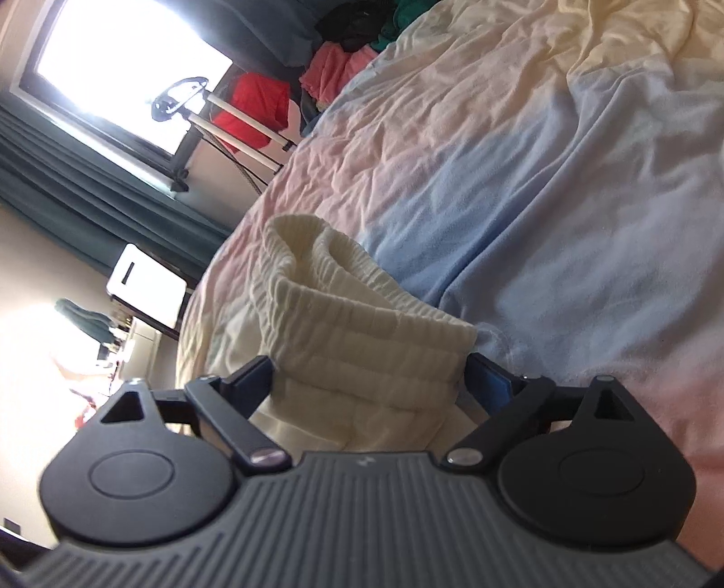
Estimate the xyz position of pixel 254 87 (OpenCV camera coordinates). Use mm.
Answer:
(-436, -731, 1073)

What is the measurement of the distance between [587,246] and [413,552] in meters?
0.178

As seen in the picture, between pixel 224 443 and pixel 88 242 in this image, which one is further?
pixel 88 242

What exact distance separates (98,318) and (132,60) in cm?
143.7

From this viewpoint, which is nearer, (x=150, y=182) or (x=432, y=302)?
(x=432, y=302)

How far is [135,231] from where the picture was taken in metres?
1.621

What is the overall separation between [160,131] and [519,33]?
1877mm

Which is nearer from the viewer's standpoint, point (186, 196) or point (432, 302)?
point (432, 302)

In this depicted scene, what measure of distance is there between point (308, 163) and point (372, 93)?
15.7 centimetres

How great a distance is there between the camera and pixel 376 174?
0.379 meters

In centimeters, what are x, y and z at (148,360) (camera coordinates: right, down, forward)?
(-100.9, 36.6, 126.3)

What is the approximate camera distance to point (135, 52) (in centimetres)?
112.2

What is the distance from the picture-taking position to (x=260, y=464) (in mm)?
55

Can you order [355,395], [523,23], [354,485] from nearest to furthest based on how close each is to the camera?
[354,485] < [355,395] < [523,23]

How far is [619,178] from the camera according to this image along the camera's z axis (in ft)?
0.504

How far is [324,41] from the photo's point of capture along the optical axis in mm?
1219

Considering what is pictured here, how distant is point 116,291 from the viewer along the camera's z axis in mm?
1097

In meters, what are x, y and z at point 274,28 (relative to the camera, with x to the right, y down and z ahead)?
(-0.424, -1.128, 1.151)

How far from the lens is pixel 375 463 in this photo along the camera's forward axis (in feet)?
0.183

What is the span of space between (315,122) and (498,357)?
52.62 inches

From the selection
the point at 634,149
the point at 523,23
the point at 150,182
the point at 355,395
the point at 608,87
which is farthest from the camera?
the point at 150,182

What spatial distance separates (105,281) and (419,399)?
2.328 meters

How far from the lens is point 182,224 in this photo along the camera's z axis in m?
1.643
